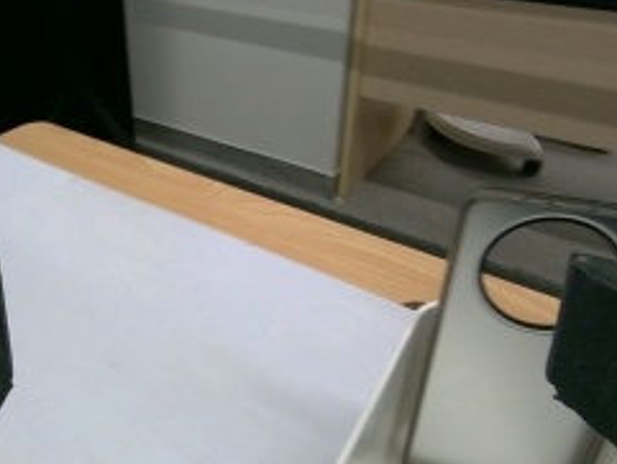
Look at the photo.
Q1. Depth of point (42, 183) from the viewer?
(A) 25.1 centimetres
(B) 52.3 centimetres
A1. (B)

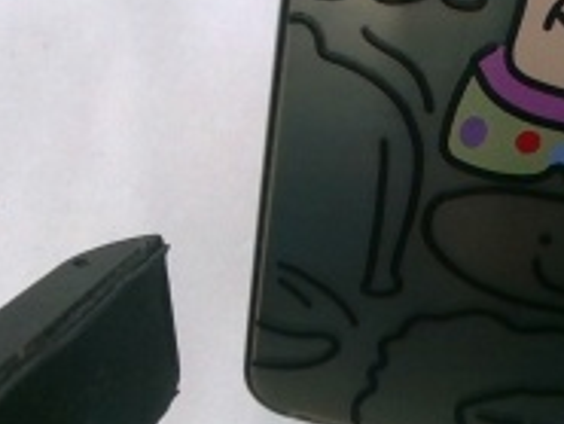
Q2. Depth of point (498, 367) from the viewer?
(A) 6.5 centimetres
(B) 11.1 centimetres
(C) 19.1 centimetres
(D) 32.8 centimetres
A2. (B)

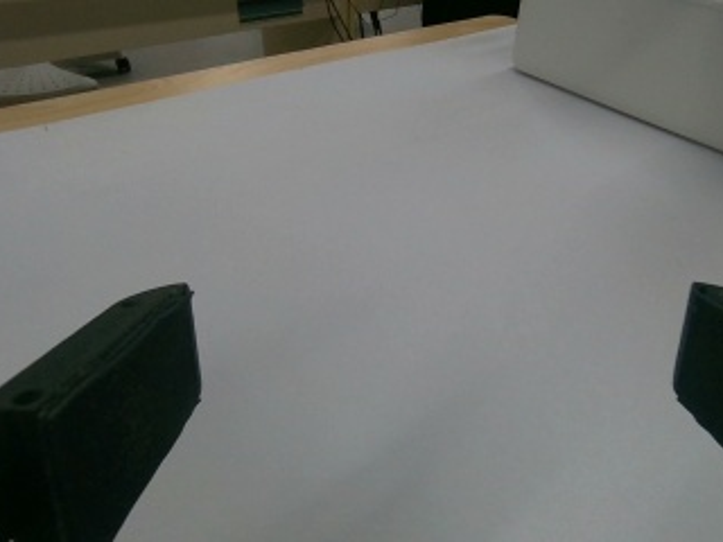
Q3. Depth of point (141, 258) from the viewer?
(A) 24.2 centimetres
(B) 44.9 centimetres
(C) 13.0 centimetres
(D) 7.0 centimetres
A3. (A)

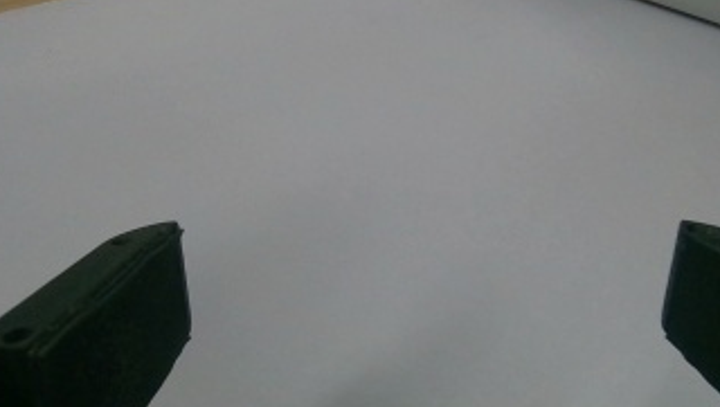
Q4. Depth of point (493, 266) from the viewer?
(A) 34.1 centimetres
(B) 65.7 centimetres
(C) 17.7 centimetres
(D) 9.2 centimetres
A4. (C)

